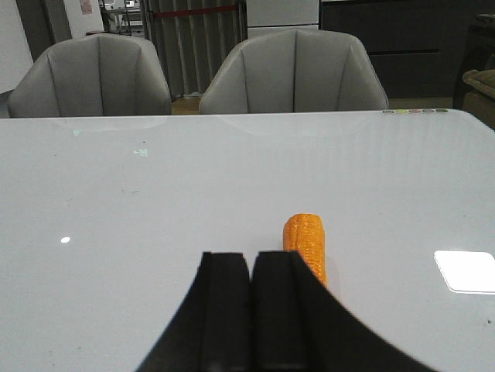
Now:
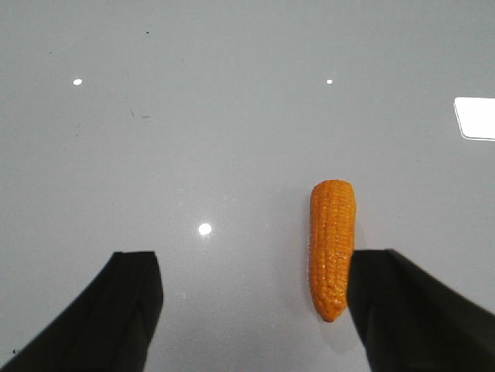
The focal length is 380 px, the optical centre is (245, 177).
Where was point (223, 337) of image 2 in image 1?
hidden
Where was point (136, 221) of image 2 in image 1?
[115, 263]
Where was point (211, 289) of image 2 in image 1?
hidden
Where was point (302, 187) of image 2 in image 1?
[276, 233]
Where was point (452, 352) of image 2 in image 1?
on the gripper
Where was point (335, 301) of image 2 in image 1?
hidden
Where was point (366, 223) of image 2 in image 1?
[338, 256]
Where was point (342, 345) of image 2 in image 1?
hidden
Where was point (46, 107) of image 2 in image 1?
[43, 189]
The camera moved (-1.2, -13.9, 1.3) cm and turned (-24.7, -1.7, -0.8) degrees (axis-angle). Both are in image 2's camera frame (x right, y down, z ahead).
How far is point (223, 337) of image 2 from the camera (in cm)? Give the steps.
Match in image 1: hidden, so can't triangulate
Depth ~ 33.0 cm
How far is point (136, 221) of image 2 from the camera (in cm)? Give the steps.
Match in image 1: (115, 263)
Lens distortion: small
Without the rotation = (115, 263) rotated by (24.7, 1.7, 0.8) degrees = (128, 95)
Disparity in y = 95 - 221 = -126 px
Pixels from centre = 95 - 177 = -82 px
Depth = (focal length * move down - pixels from centre * move ahead) / disparity = (380 * (-13.9) - (-82) * 1.3) / (-126) = (-5282 - (-106.6)) / (-126) = -5175.4 / (-126) = 41.1 cm
